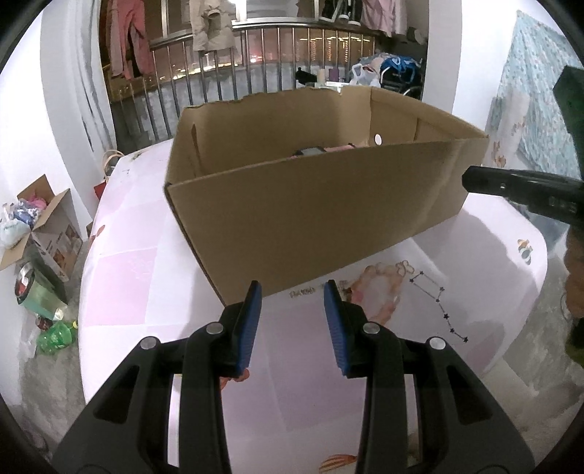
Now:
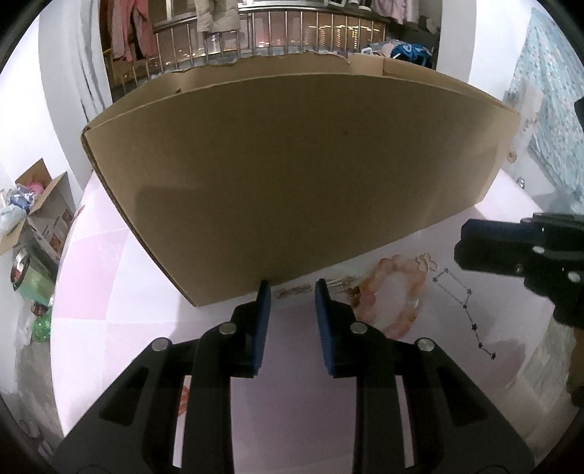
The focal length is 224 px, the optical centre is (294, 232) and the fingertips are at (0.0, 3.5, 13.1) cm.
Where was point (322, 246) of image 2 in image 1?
[321, 258]
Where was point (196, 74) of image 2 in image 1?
[208, 111]
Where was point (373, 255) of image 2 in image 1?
[362, 264]
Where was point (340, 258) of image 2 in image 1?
[337, 267]
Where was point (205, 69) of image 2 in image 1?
[215, 105]
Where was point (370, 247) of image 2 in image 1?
[359, 257]
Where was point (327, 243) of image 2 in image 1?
[324, 256]
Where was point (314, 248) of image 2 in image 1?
[316, 260]
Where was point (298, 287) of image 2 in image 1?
[305, 289]
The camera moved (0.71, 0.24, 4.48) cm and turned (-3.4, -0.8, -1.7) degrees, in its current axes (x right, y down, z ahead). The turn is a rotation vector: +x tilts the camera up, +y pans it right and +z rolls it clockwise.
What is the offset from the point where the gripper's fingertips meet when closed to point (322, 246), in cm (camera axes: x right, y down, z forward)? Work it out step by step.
Match in image 1: (321, 258)
Lens distortion: small
Without the rotation = (321, 258) rotated by (3.4, 0.8, 1.7) degrees = (323, 245)
Shift in x = 323 - 322 = 1 px, too small to triangulate
Depth by eye ≈ 11.5 cm
Right of the camera = (x - centre x) × depth / focal length = (322 - 294) × 11.5 / 224 = 1.4 cm
Down from the camera = (y - centre y) × depth / focal length = (246 - 232) × 11.5 / 224 = 0.7 cm
Offset = (right, down, depth) - fingertips = (1.4, 0.7, 11.5) - (0.0, 3.5, 13.1) = (1.4, -2.8, -1.6) cm
Would the fingertips close on that exact spot? no
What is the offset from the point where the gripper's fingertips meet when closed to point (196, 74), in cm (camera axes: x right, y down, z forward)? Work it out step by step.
Match in image 1: (208, 111)
Lens distortion: too large to triangulate
Depth by eye ≈ 18.2 cm
Right of the camera ≈ -10.7 cm
Down from the camera ≈ -17.2 cm
Offset = (right, down, depth) - fingertips = (-10.7, -17.2, 18.2) - (0.0, 3.5, 13.1) = (-10.7, -20.7, 5.1) cm
Would the fingertips close on that exact spot? no
